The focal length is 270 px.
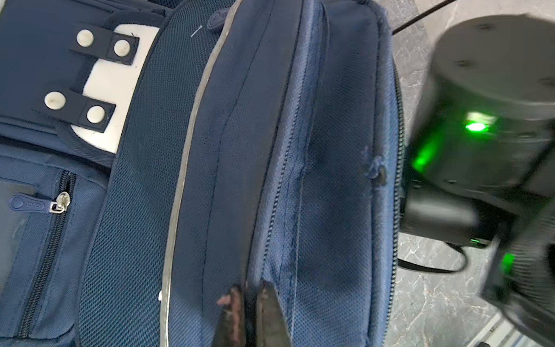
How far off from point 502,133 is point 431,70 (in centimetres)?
3.8

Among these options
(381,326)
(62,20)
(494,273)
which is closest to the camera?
(381,326)

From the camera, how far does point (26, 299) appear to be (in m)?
0.208

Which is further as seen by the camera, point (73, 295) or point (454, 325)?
point (454, 325)

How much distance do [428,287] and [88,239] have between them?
50.1cm

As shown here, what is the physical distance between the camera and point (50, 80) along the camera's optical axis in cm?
21.9

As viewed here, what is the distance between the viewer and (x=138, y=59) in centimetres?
24.0

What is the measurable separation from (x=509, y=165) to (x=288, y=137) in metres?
0.107

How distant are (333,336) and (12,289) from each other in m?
0.259

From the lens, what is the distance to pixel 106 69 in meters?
0.231

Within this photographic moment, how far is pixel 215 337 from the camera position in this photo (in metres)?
0.076

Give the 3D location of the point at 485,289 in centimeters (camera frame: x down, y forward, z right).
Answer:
(5.6, 16.0, 10.8)

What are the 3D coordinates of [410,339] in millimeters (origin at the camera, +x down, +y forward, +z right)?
(236, 459, 200)

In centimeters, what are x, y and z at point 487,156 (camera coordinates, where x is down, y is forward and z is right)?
(-0.8, 13.0, 9.2)

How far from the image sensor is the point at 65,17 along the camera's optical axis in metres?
0.236

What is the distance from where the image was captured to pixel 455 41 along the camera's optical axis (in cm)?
11.3

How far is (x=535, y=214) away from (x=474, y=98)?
6.5 centimetres

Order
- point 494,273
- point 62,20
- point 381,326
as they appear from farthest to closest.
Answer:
point 62,20
point 494,273
point 381,326

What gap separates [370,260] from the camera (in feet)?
0.335

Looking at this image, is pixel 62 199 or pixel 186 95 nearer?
pixel 186 95

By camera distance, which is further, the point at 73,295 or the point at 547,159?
the point at 73,295

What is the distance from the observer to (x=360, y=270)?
0.102m
